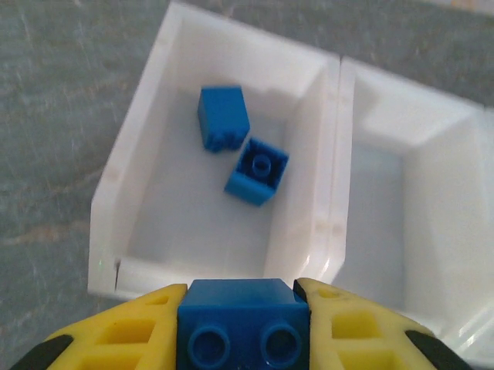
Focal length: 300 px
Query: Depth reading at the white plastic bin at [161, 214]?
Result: Roughly 223 millimeters.
